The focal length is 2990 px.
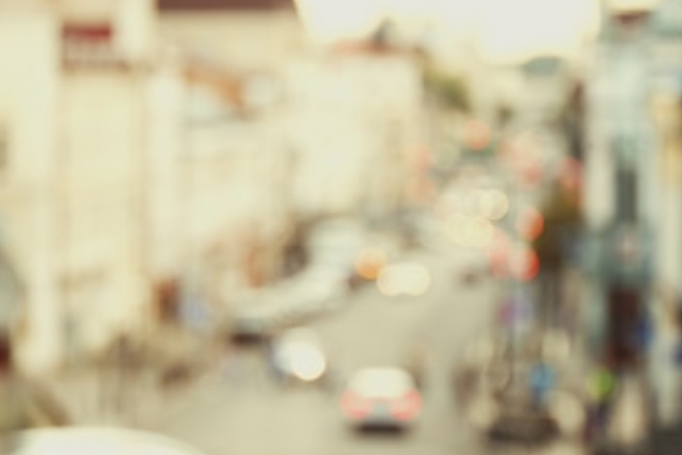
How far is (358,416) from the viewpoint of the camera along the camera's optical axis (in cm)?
6563

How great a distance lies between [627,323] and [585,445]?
26.8 metres

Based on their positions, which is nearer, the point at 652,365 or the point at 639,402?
the point at 652,365

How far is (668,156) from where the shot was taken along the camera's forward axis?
234 ft

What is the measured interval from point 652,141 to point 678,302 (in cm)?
1354

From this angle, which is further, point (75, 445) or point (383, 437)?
point (383, 437)

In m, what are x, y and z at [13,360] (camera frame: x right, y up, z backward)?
(-3.80, -1.55, -34.68)

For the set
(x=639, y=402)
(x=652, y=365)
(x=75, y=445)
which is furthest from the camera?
(x=639, y=402)

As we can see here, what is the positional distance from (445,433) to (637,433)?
9.91 metres

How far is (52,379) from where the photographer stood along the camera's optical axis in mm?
77985

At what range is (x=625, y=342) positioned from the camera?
7614 cm

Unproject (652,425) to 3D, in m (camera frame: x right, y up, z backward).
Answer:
(5.24, -3.33, -50.46)

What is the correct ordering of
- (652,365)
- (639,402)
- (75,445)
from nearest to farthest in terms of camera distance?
(75,445) < (652,365) < (639,402)

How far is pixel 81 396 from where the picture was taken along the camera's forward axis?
7362cm

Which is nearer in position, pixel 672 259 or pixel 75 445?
pixel 75 445

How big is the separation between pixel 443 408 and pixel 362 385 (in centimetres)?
1025

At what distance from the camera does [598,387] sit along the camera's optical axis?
56.7 metres

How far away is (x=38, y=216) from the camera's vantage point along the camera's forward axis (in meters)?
79.7

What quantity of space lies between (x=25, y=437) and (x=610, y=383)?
83.3ft

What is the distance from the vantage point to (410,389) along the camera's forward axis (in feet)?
227

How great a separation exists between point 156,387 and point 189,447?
1907 cm

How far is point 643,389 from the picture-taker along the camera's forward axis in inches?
2434

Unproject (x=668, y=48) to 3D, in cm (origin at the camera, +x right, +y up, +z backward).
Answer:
(872, 476, -7972)
